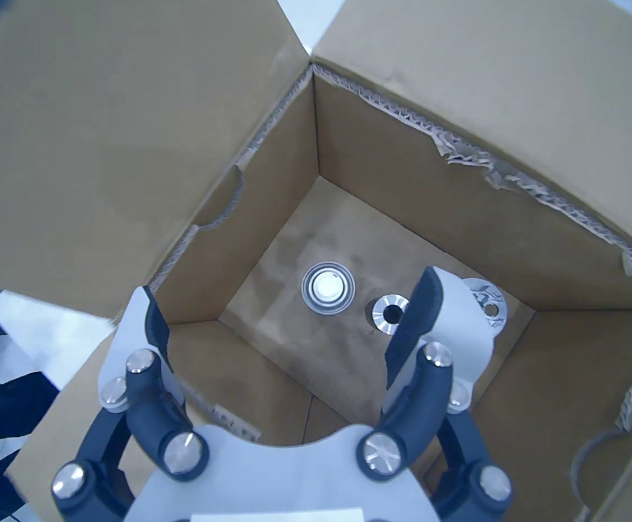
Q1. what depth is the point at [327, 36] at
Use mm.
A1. 184mm.

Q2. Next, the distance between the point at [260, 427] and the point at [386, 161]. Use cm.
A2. 22.7cm.

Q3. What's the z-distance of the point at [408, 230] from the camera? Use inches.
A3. 12.6in.

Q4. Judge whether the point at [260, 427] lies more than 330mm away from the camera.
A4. No.

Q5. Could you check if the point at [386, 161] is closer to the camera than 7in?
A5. No.

